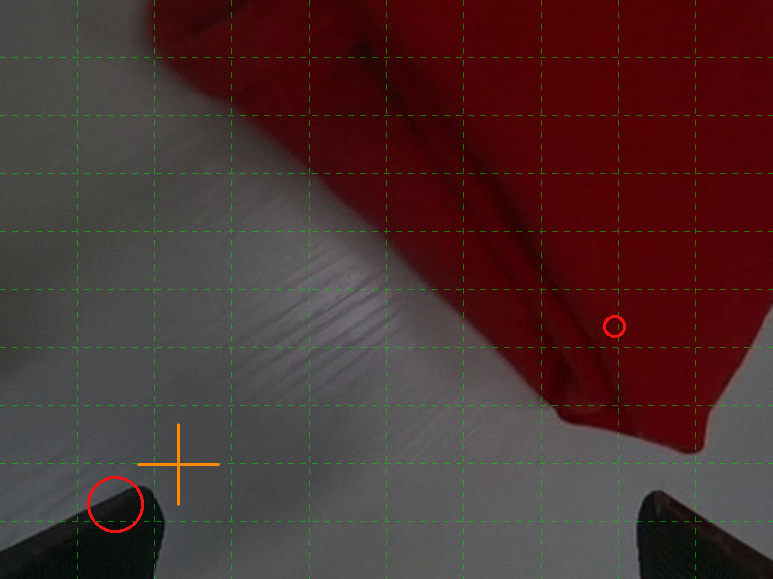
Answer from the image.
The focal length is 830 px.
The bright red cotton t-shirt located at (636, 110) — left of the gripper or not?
no
